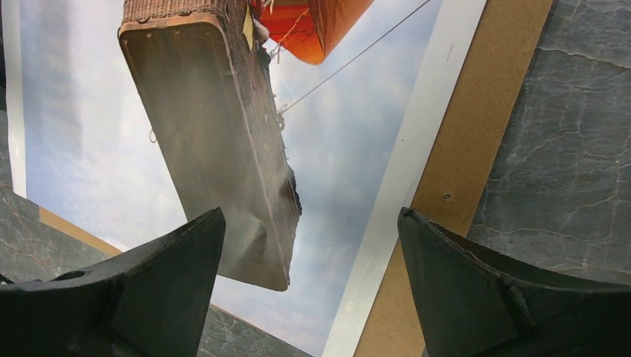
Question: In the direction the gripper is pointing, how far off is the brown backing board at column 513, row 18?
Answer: Approx. 4.6 centimetres.

